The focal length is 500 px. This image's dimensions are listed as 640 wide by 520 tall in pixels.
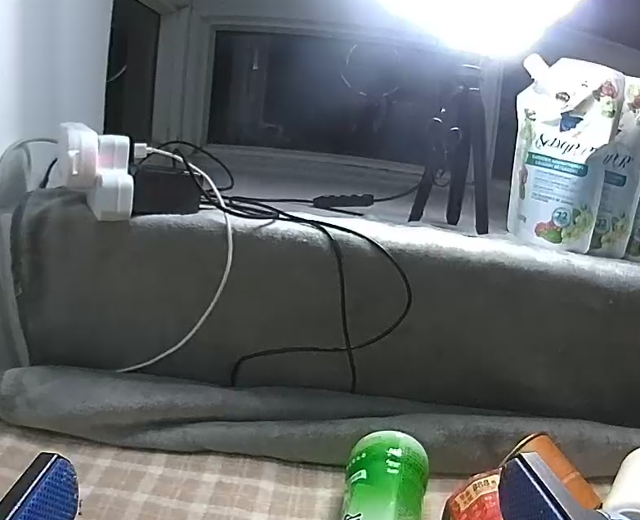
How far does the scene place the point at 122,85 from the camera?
0.972m

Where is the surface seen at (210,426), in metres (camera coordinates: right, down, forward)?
(-0.094, 0.142, 0.408)

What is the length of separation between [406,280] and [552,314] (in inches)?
5.69

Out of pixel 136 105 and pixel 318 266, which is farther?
pixel 136 105

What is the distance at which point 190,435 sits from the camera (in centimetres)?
40.0

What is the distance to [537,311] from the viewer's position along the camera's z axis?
1.384 ft

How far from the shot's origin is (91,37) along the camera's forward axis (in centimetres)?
59.2

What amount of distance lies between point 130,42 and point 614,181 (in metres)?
0.933

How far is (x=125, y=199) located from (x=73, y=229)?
0.205 feet

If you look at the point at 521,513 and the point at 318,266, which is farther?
the point at 318,266

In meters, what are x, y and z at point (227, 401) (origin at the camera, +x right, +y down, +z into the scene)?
(-0.079, 0.121, 0.415)

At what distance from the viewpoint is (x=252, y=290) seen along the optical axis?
421 millimetres

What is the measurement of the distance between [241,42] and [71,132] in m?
0.823

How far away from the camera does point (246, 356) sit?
1.431 ft

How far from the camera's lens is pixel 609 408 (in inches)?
17.49

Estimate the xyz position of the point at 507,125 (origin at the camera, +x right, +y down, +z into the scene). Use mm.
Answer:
(444, -325, 1111)

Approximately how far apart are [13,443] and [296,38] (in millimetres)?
1018

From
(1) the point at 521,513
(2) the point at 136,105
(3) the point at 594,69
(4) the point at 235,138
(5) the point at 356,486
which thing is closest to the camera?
(1) the point at 521,513

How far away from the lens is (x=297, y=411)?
420 mm

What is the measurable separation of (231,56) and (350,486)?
103.7cm

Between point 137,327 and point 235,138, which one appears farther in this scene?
point 235,138

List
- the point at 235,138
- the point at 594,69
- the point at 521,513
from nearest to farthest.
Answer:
the point at 521,513
the point at 594,69
the point at 235,138

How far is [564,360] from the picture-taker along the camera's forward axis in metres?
0.432
